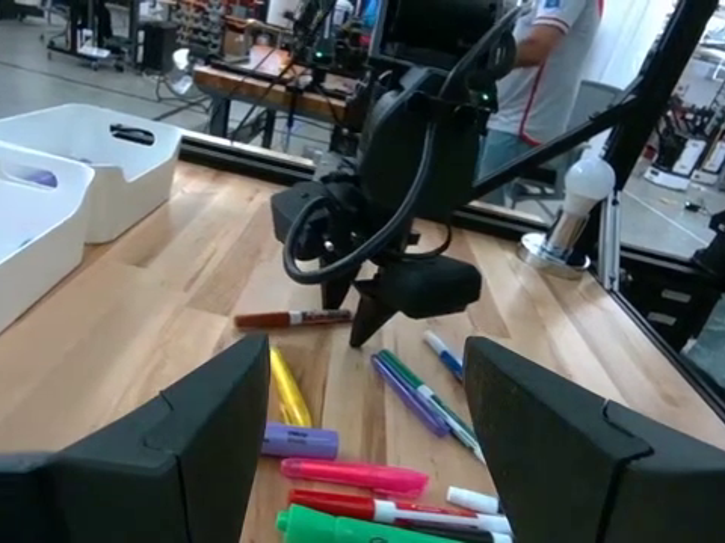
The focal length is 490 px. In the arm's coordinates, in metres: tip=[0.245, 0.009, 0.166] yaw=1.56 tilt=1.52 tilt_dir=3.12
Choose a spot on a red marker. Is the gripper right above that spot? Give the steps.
Red marker: at (408, 515)
Where the gripper would land: below the picture
Error right in the picture ≈ 0.065 m
Error up in the picture ≈ 0.101 m
Picture right, in the arm's axes = (cos(yaw), sin(yaw)) = (cos(1.56), sin(1.56)) = (0.011, 1.000)
Picture up, in the arm's axes = (-sin(yaw), cos(yaw)) = (-1.000, 0.011)
Move = error right · picture right + error up · picture up = 0.065 · (0.011, 1.000) + 0.101 · (-1.000, 0.011) = (-0.100, 0.066) m
Target = tip + move = (0.245, 0.009) + (-0.100, 0.066) = (0.145, 0.075) m
Length of the move = √((-0.100)² + 0.066²) = 0.120 m
Lined up (within 0.02 m)? 0.120 ≥ 0.02, so no
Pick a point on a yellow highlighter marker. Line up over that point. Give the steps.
Yellow highlighter marker: at (296, 417)
Where the gripper would land: below the picture
Error right in the picture ≈ -0.003 m
Error up in the picture ≈ 0.162 m
Picture right, in the arm's axes = (cos(yaw), sin(yaw)) = (cos(1.56), sin(1.56)) = (0.011, 1.000)
Picture up, in the arm's axes = (-sin(yaw), cos(yaw)) = (-1.000, 0.011)
Move = error right · picture right + error up · picture up = -0.003 · (0.011, 1.000) + 0.162 · (-1.000, 0.011) = (-0.162, -0.001) m
Target = tip + move = (0.245, 0.009) + (-0.162, -0.001) = (0.083, 0.008) m
Length of the move = √((-0.162)² + (-0.001)²) = 0.162 m
Lined up before moving (within 0.02 m)? 0.162 ≥ 0.02, so no
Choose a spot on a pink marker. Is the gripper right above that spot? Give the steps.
Pink marker: at (397, 481)
Where the gripper would land: below the picture
Error right in the picture ≈ 0.062 m
Error up in the picture ≈ 0.124 m
Picture right, in the arm's axes = (cos(yaw), sin(yaw)) = (cos(1.56), sin(1.56)) = (0.011, 1.000)
Picture up, in the arm's axes = (-sin(yaw), cos(yaw)) = (-1.000, 0.011)
Move = error right · picture right + error up · picture up = 0.062 · (0.011, 1.000) + 0.124 · (-1.000, 0.011) = (-0.123, 0.063) m
Target = tip + move = (0.245, 0.009) + (-0.123, 0.063) = (0.122, 0.072) m
Length of the move = √((-0.123)² + 0.063²) = 0.138 m
Lined up (within 0.02 m)? 0.138 ≥ 0.02, so no
